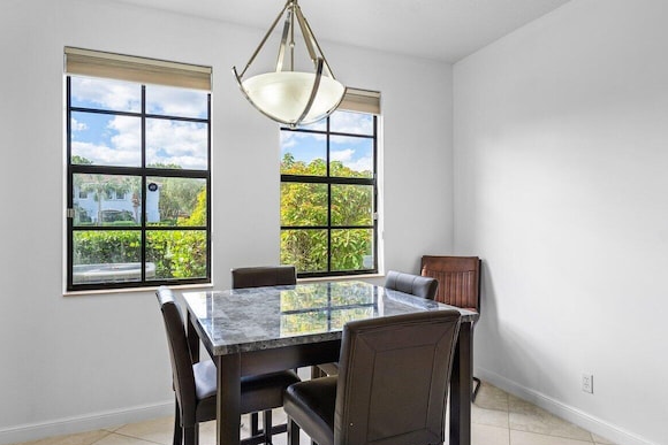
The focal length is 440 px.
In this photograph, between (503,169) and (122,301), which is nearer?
(122,301)

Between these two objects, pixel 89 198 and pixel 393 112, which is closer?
pixel 89 198

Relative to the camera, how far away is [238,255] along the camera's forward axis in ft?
10.2

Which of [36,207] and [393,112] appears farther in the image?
[393,112]

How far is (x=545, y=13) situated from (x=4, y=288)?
3.77 meters

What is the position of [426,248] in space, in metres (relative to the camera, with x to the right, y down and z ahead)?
(0.79, 0.23, 3.76)

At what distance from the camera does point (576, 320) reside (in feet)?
9.10

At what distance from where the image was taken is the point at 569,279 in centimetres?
282

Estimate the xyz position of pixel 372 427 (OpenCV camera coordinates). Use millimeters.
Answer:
(129, 686, 1472)

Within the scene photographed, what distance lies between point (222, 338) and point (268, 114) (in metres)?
0.96

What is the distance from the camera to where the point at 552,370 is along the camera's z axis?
9.66 ft

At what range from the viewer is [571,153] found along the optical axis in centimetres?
281

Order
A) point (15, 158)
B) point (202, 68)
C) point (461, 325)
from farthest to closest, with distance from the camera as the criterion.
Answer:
point (202, 68) > point (15, 158) > point (461, 325)

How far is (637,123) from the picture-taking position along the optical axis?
242 centimetres

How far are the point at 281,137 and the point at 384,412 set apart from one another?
2.36 m

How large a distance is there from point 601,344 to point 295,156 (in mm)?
2403

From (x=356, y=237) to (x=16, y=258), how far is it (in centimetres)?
227

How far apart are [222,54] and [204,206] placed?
41.7 inches

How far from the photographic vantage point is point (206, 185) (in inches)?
122

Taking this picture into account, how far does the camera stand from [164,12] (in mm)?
2916

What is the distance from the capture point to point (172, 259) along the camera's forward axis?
3.03 metres

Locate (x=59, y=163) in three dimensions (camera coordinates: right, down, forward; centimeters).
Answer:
(-165, -35, 268)

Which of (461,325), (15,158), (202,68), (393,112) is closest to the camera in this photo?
(461,325)
